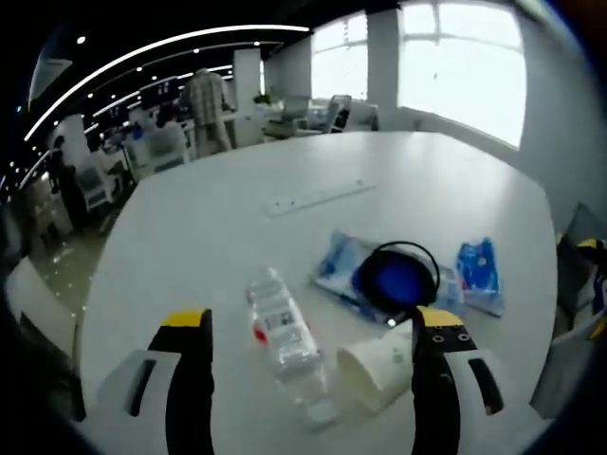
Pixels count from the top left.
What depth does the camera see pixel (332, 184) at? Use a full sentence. From the lens, pixel (332, 184) is about 505mm away.
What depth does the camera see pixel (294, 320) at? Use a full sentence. From the lens, pixel (294, 320) is about 164mm away.
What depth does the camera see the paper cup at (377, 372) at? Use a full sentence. From the lens, the paper cup at (377, 372) is about 114mm away.
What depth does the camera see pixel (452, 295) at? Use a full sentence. From the lens, pixel (452, 295) is about 205mm away.
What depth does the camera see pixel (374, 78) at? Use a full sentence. From the lens, pixel (374, 78) is about 2371mm away.
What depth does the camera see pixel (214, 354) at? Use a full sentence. From the lens, pixel (214, 354) is about 176mm away.
